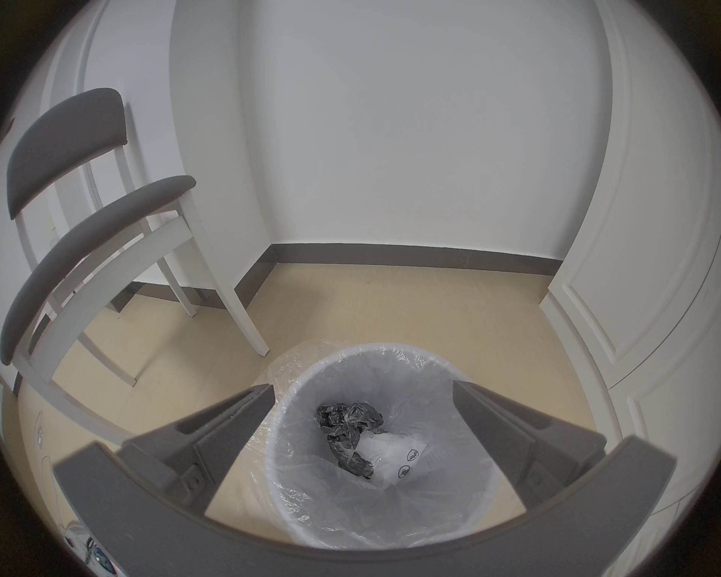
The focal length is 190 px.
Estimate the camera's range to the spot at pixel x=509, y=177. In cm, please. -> approx. 49.6 cm
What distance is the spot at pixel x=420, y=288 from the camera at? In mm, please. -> approx. 670 mm
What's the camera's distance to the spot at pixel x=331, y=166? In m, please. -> approx. 0.547 m
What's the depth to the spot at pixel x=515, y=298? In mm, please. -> approx. 620 mm
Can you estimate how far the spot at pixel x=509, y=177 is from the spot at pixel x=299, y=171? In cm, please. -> approx. 70.5 cm
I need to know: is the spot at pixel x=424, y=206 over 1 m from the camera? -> no
